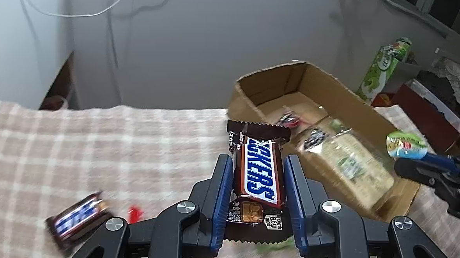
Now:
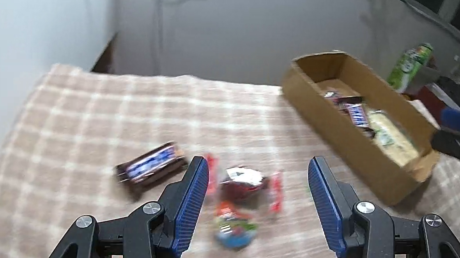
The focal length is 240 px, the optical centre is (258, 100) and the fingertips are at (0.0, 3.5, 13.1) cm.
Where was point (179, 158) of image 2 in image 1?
[103, 212]
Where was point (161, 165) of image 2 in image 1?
[85, 220]
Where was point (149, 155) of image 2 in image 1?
[75, 208]
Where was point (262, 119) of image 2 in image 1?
[203, 154]
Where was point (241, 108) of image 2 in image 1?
[180, 142]
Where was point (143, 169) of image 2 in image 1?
[68, 224]
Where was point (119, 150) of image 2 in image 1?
[50, 200]
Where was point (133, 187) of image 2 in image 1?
[62, 243]
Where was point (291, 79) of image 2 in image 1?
[235, 103]
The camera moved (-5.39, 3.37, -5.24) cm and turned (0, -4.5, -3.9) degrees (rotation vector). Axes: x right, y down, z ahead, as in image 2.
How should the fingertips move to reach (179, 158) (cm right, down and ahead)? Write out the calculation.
Same point in image 1: (103, 212)
Lens distortion: too large to triangulate
Depth ~ 23.2 cm
Right of the camera ~ -8.1 cm
Down from the camera ~ 5.9 cm
From the fingertips = (right, down, depth) - fingertips = (-8.1, 5.9, 23.2) - (0.0, 3.5, 13.1) = (-8.1, 2.4, 10.1) cm
Between the fingers? no
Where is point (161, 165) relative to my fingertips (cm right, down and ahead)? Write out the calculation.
Same point in image 1: (85, 220)
Lens distortion: too large to triangulate
Depth ~ 21.8 cm
Right of the camera ~ -9.6 cm
Down from the camera ~ 6.4 cm
From the fingertips = (right, down, depth) - fingertips = (-9.6, 6.4, 21.8) - (0.0, 3.5, 13.1) = (-9.6, 2.9, 8.7) cm
Between the fingers? no
